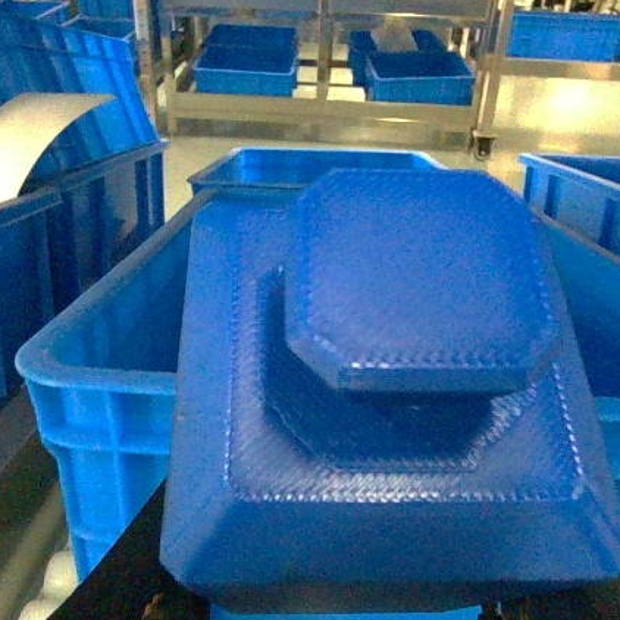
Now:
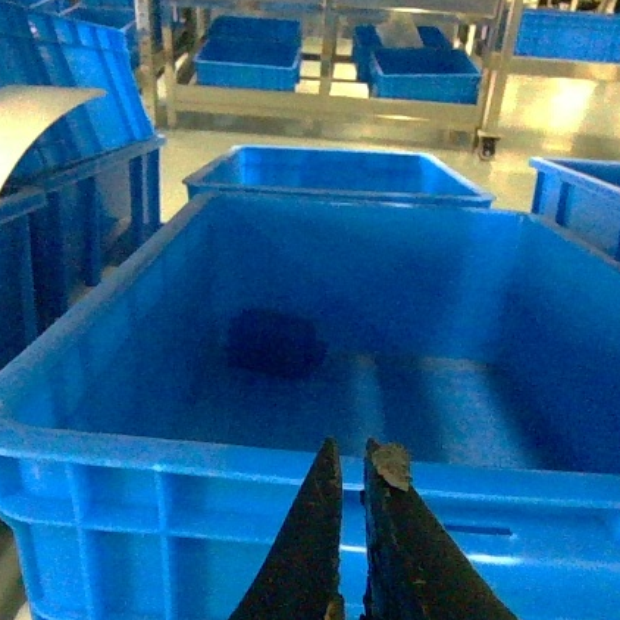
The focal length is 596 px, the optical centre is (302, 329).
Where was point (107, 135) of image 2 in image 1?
[115, 139]
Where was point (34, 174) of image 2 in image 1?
[48, 175]
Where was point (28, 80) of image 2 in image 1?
[41, 87]
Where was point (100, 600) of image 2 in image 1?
[132, 519]
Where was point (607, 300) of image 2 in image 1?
[582, 276]
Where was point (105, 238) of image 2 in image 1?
[113, 238]
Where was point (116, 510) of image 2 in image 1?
[146, 436]
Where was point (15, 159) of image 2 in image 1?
[33, 159]
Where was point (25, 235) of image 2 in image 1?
[43, 231]
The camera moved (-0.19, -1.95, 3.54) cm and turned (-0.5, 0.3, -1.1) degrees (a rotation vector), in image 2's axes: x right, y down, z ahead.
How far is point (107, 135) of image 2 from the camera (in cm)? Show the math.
In image 1: (115, 139)
Lens distortion: small
With the camera's turn undone = (115, 139) rotated by (0.5, -0.3, 1.1) degrees = (115, 129)
Disparity in x = 115 - 107 = 8 px, too small to triangulate
Depth ≈ 75.1 cm
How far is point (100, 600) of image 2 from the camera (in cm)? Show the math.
In image 1: (132, 519)
Lens distortion: small
With the camera's turn undone = (132, 519) rotated by (0.5, -0.3, 1.1) degrees = (126, 510)
Disparity in y = 510 - 600 = -90 px
Pixels from centre = 510 - 329 = 181 px
Depth = (focal length · move down - pixels from centre · move ahead) / disparity = (596 · (-1.95) - 181 · 3.54) / (-90) = (-1162.2 - 640.74) / (-90) = -1802.94 / (-90) = 20.0 cm
